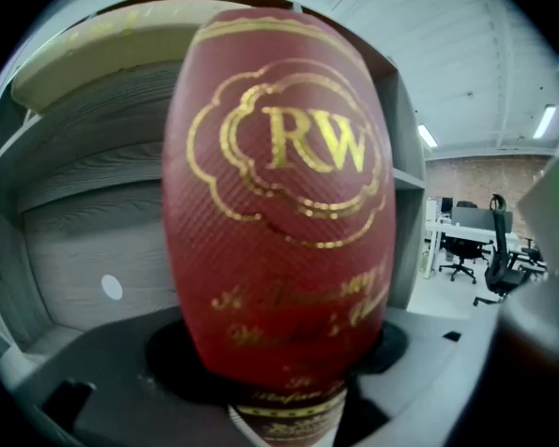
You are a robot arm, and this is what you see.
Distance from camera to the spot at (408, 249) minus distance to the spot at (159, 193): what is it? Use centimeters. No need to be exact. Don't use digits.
four centimetres

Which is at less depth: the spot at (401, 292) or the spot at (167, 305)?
the spot at (167, 305)

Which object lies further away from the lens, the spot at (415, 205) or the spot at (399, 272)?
the spot at (399, 272)

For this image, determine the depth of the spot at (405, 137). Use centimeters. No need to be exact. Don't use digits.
twenty centimetres

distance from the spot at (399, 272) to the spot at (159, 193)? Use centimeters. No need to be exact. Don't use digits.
forty-five centimetres

